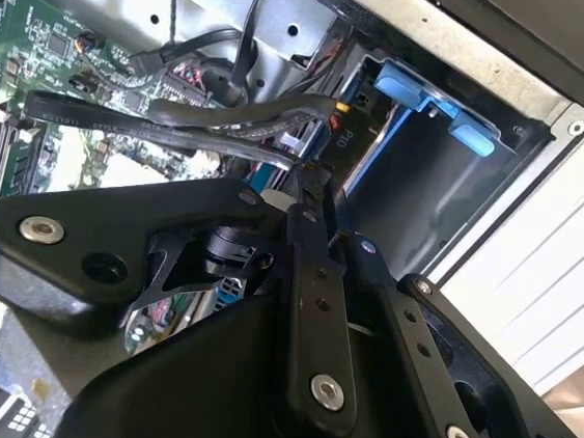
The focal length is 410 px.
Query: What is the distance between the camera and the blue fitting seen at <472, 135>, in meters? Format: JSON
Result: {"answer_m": 0.142}
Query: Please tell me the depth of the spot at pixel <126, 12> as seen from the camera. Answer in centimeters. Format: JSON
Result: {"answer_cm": 27.4}
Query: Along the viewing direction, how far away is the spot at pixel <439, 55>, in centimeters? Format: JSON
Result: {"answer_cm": 12.3}
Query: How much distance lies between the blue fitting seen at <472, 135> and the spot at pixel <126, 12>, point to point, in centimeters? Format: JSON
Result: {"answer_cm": 24.6}
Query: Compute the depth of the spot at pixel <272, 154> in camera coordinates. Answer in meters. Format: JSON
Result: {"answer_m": 0.154}
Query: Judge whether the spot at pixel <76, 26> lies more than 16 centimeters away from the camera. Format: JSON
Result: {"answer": true}
